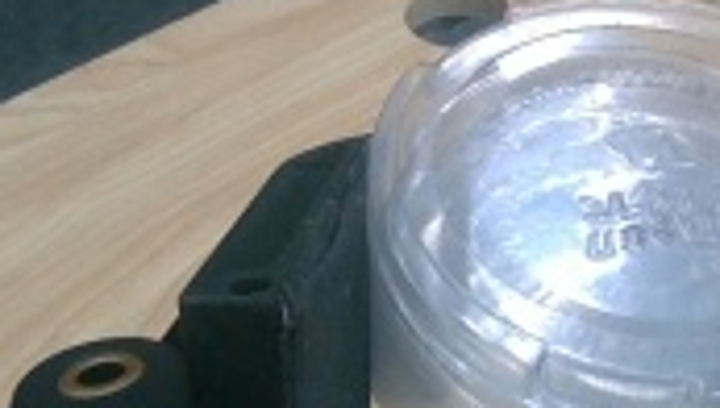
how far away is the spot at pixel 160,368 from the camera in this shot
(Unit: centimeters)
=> 7.3 centimeters
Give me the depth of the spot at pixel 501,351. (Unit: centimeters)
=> 7.2 centimeters
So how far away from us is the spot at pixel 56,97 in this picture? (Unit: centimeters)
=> 39.0 centimeters
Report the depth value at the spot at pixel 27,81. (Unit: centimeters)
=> 131.9 centimeters
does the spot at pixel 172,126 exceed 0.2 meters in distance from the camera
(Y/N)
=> Y
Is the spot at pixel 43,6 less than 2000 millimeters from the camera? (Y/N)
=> Y
